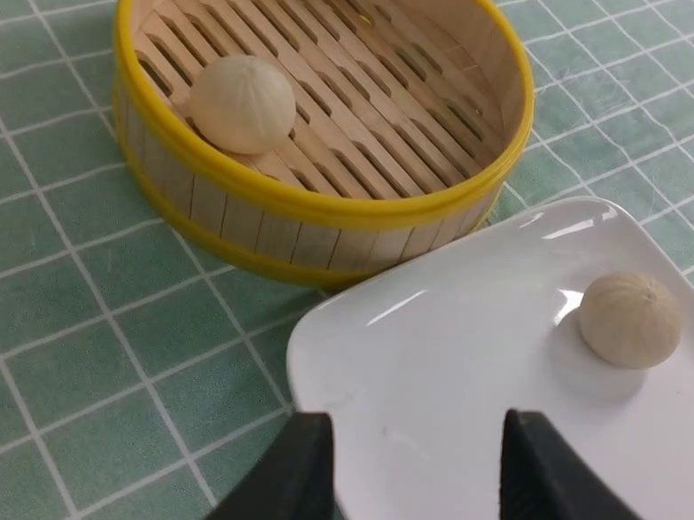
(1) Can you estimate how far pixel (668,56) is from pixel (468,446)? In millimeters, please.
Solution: ~379mm
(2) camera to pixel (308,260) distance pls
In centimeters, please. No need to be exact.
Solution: ~39cm
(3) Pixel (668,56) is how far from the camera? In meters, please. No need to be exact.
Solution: ~0.60m
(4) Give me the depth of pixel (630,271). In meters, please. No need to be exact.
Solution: ~0.41m
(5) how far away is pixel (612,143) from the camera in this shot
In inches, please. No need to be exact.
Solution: ~21in
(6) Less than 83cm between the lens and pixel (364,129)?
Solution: yes
